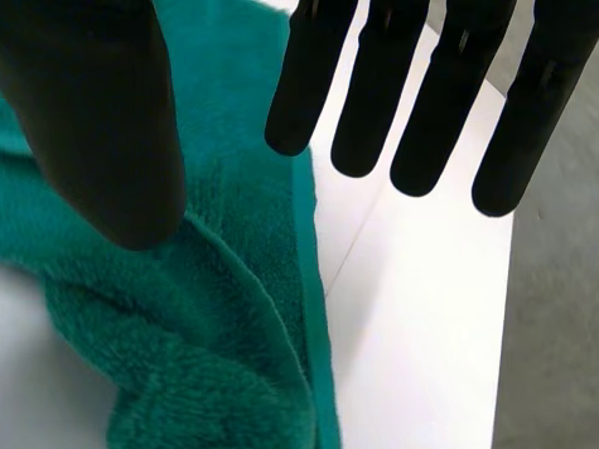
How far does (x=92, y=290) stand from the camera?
0.18 metres

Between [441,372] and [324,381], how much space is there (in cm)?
8.7

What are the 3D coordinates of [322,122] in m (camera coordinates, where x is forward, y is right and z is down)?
(0.360, 0.017, -0.073)

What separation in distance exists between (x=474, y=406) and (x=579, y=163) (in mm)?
512

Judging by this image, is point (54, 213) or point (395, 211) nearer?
point (54, 213)

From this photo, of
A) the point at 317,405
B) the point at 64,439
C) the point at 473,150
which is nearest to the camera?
the point at 64,439

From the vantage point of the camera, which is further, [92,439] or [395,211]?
[395,211]

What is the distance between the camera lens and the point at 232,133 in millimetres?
282

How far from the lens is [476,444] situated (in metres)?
0.27

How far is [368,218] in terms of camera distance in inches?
12.76

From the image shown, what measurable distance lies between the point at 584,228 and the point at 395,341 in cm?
57.7

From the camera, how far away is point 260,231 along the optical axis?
26.3 cm

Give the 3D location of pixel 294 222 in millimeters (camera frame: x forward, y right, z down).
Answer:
(281, -3, -1)

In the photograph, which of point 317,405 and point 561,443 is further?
point 561,443

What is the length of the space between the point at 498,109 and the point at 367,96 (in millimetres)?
507

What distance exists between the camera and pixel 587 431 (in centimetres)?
90.4

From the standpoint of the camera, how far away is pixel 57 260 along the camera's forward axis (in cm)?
18.2

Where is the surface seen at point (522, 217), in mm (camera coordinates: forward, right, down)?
(755, 347, -11)

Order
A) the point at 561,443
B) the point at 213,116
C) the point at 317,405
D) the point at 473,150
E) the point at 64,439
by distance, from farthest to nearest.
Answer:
the point at 561,443 > the point at 473,150 > the point at 213,116 > the point at 317,405 > the point at 64,439

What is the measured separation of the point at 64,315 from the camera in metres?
0.18

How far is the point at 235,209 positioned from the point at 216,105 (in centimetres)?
6.8

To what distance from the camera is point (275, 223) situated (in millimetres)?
272

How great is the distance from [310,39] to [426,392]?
0.658 ft
